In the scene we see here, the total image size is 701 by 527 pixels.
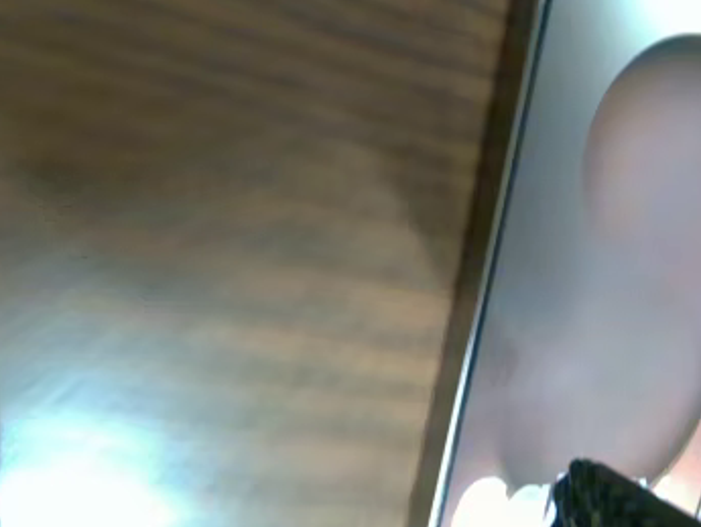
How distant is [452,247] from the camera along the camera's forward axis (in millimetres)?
128

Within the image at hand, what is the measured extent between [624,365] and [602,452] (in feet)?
0.067

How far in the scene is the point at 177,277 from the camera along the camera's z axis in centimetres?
10.6

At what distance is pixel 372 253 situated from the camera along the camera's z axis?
12.1 centimetres

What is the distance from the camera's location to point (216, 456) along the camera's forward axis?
11.7 cm

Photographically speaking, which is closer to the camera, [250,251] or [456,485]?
[250,251]

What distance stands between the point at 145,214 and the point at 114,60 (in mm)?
23

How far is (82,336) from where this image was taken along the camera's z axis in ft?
0.332

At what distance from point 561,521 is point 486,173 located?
6.0 cm

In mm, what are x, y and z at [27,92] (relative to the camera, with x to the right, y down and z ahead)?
(-46, -24, 89)

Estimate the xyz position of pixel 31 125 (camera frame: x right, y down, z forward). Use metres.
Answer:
(-0.046, -0.020, 0.091)

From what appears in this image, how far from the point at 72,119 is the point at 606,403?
12.0cm

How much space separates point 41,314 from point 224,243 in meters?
0.031

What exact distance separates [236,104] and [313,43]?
0.016m

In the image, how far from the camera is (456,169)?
124 millimetres

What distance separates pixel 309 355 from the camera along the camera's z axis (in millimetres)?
121

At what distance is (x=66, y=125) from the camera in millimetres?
93

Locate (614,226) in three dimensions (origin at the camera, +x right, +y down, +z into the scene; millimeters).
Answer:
(51, -7, 134)

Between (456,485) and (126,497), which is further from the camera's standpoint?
(456,485)

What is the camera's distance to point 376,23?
0.362ft

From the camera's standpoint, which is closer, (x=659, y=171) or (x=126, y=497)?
(x=126, y=497)
